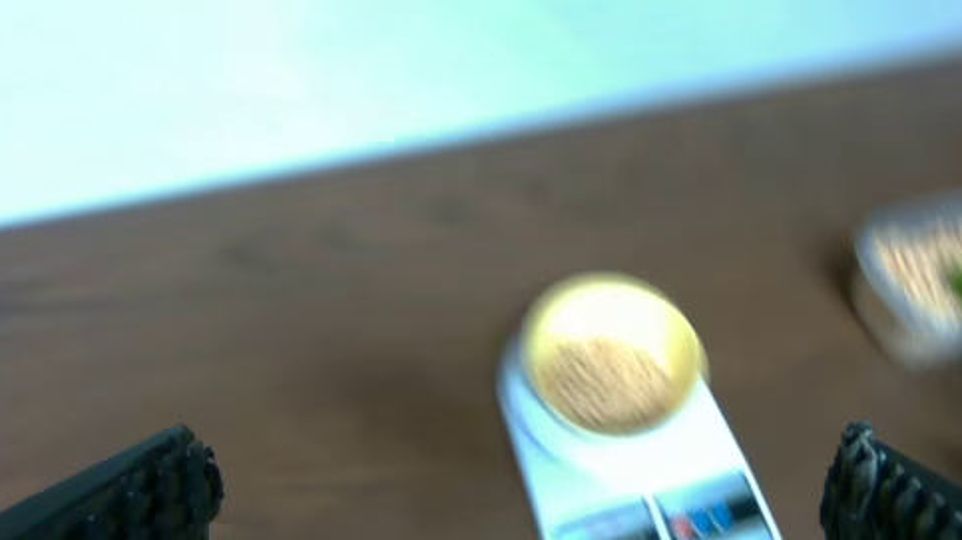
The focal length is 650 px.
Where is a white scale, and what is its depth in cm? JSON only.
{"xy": [648, 503], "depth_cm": 43.7}
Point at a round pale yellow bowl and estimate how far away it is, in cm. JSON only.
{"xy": [598, 305], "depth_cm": 48.2}
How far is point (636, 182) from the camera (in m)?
0.679
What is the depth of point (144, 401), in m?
0.495
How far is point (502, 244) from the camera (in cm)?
61.4
